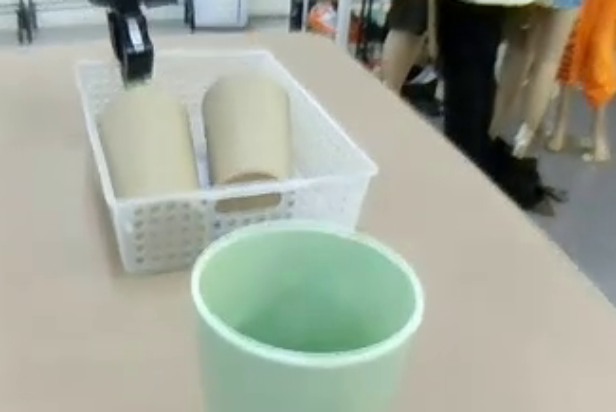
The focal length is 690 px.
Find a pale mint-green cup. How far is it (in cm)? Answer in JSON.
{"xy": [309, 308], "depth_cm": 30.6}
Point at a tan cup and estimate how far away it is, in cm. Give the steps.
Location: (144, 122)
Edges: (104, 151), (190, 134)
Apparent size = √((190 − 104)² + (151 − 134)²) = 88 px
True size ≈ 7.3 cm
Distance from the camera = focal length × true size / apparent size = 690 × 7.3 / 88 = 57.2 cm
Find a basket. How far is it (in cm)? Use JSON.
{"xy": [162, 232], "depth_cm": 50.2}
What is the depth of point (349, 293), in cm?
29.4
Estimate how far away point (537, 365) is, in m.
0.456
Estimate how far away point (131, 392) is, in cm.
42.6
